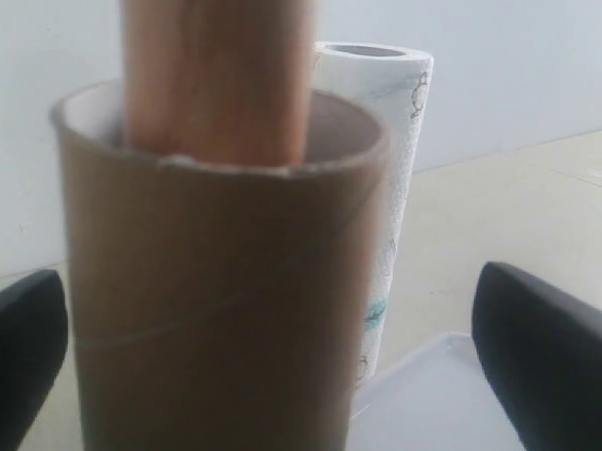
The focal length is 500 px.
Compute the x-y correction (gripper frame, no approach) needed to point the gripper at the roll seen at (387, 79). 0.06 m to the right; 0.03 m up.
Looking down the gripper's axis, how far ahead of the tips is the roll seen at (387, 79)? 0.19 m.
